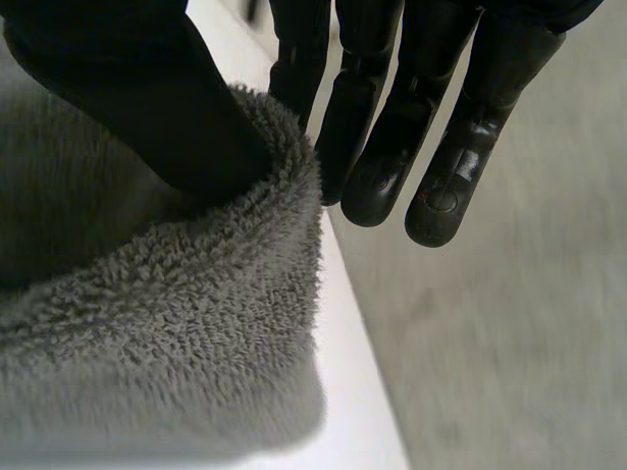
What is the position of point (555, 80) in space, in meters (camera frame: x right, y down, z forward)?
(0.374, -0.240, 0.620)

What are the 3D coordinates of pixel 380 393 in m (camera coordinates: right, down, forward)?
(0.101, 0.237, 0.602)

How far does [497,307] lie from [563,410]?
149 millimetres

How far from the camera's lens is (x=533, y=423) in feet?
1.73

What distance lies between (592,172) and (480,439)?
0.41 metres

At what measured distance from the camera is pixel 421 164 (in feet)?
2.25

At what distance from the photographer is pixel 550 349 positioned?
1.772ft

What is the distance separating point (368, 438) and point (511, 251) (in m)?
0.33

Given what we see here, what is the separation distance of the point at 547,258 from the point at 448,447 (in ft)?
0.99

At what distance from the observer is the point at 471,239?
622 millimetres

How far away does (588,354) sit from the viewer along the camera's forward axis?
520 mm

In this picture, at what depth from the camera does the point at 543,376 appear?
53.5 cm

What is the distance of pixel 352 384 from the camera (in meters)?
0.53

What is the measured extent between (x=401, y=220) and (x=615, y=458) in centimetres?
41.2

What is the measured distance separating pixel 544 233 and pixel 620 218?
0.09 m

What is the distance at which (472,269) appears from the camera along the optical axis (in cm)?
61.0

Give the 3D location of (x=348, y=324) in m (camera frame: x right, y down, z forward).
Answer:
(0.052, 0.134, 0.604)

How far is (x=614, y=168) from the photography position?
21.87 inches
